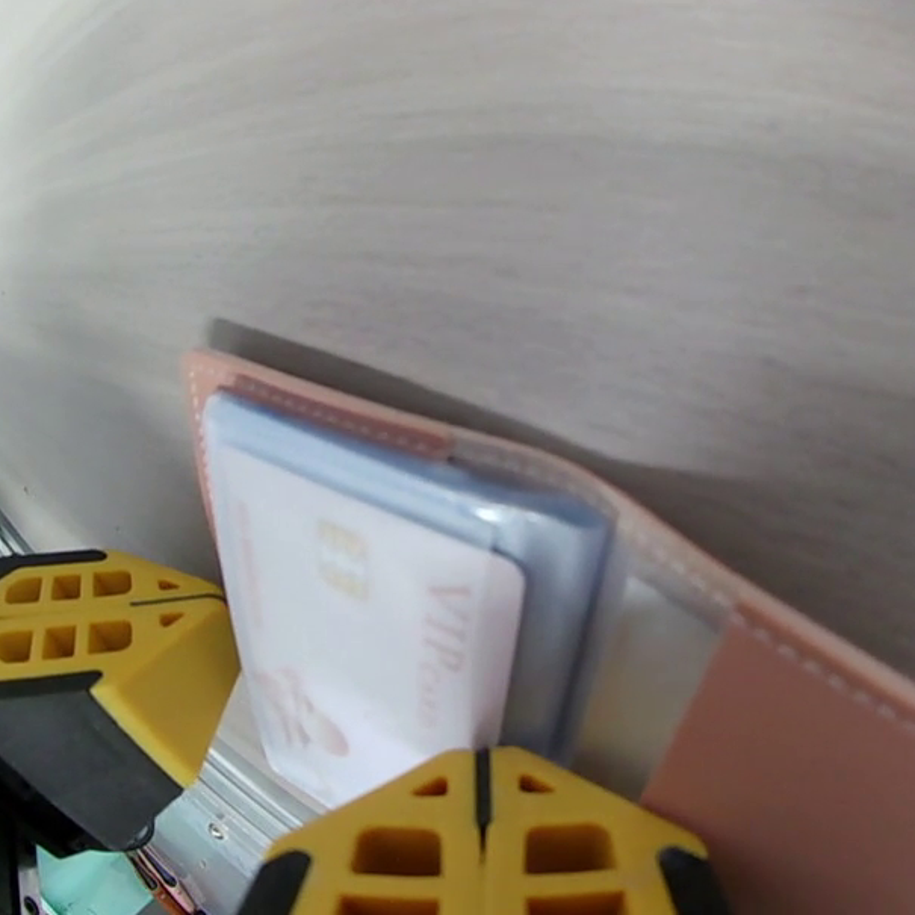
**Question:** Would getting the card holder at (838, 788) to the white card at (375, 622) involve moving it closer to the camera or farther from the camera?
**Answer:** farther

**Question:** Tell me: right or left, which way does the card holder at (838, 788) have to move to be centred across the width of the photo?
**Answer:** left

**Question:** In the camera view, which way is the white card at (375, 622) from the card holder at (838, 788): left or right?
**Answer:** left

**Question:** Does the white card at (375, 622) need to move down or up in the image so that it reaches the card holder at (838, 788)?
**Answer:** down

